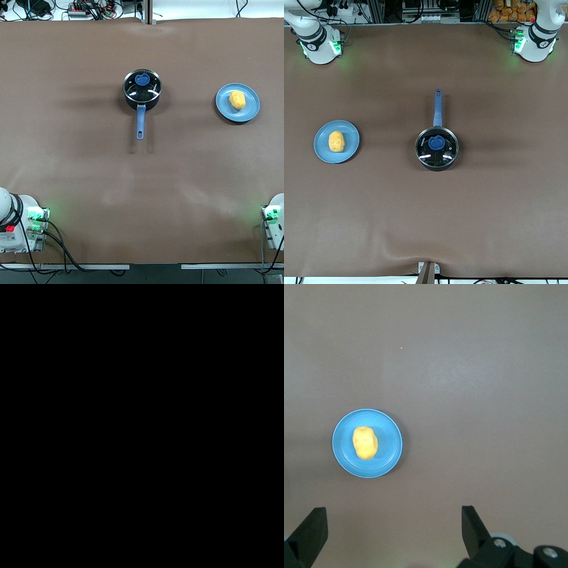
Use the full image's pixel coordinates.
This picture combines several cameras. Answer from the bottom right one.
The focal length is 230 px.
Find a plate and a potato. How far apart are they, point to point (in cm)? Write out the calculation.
Plate: at (390, 455), depth ≈ 65.2 cm
Potato: at (364, 443), depth ≈ 60.5 cm
Difference in the image plane ≈ 7.6 cm
Depth difference = 65.2 - 60.5 = 4.7 cm
Distance = √(difference in the image plane² + depth difference²) = √(7.6² + 4.7²) = 8.9 cm
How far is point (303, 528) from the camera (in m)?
0.120
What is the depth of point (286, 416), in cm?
65.9
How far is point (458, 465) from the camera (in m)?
0.664
